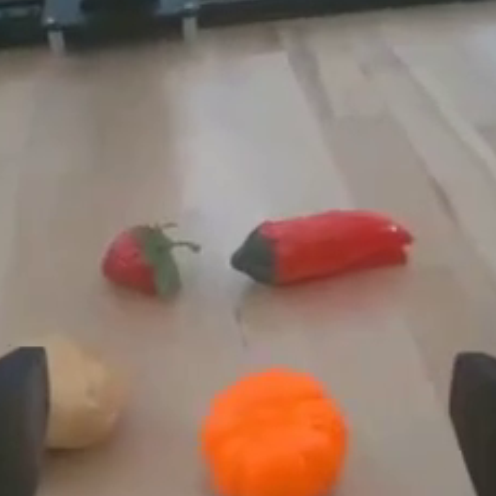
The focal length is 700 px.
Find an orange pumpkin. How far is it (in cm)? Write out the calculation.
Position in the image: (273, 425)
Endpoints: (202, 441), (345, 441)
Span in the image = 345 − 202 = 143 px
True span ≈ 4.9 cm
Distance = focal length × true span / span in the image = 700 × 4.9 / 143 = 24.0 cm
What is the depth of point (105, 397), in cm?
26.6
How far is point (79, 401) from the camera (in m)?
0.261
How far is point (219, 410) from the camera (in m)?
0.251
